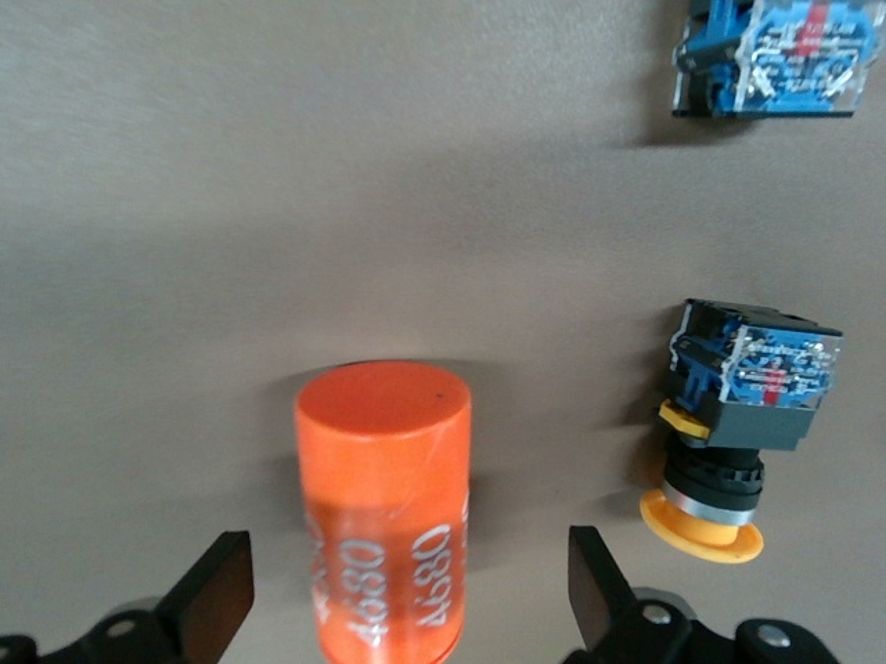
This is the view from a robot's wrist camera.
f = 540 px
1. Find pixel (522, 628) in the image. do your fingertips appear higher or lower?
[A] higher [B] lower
A
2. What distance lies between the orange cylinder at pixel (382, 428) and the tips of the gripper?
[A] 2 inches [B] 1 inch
A
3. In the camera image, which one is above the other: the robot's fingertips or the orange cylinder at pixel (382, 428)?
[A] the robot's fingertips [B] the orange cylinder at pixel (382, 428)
B
